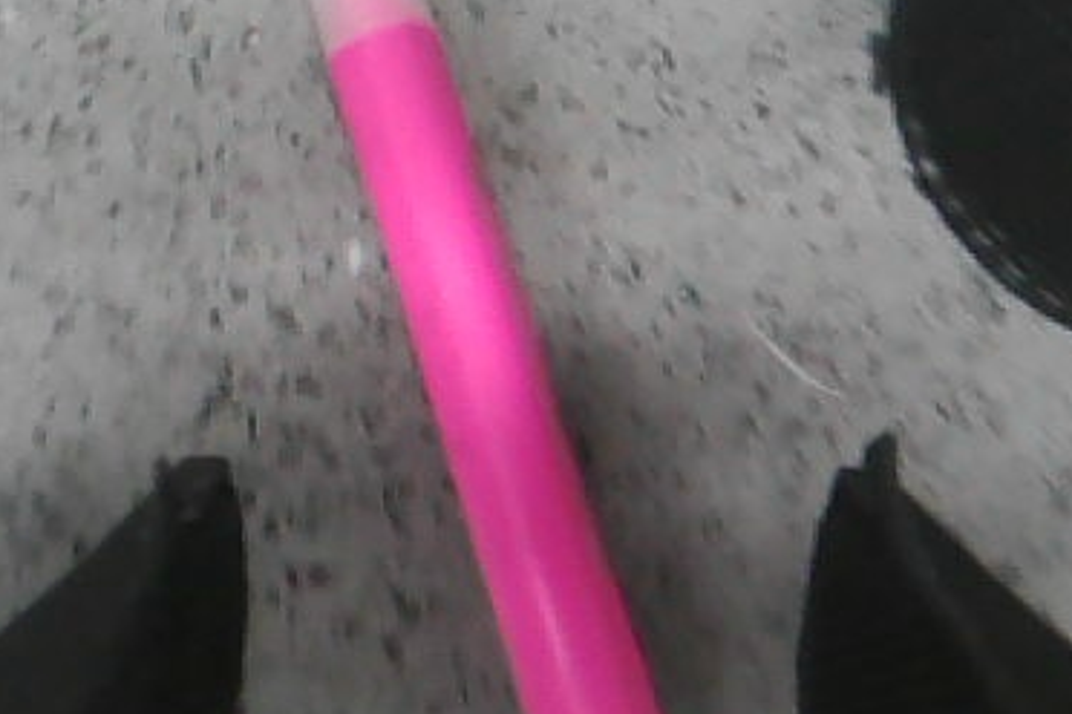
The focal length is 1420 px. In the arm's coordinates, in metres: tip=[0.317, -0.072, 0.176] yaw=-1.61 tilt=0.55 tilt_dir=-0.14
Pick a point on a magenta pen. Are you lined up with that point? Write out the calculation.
Magenta pen: pixel (580, 672)
Going straight down, the gripper lands at: (490, 522)
Error right in the picture ≈ 0.012 m
Error up in the picture ≈ -0.017 m
Picture right, in the arm's axes = (cos(yaw), sin(yaw)) = (cos(-1.61), sin(-1.61)) = (-0.039, -0.999)
Picture up, in the arm's axes = (-sin(yaw), cos(yaw)) = (0.999, -0.039)
Move = error right · picture right + error up · picture up = 0.012 · (-0.039, -0.999) + (-0.017) · (0.999, -0.039) = (-0.017, -0.011) m
Goal = tip + move = (0.317, -0.072) + (-0.017, -0.011) = (0.300, -0.083) m
Distance to move = √((-0.017)² + (-0.011)²) = 0.02025 m
Lined up (within 0.02 m)? 0.02025 ≥ 0.02, so no
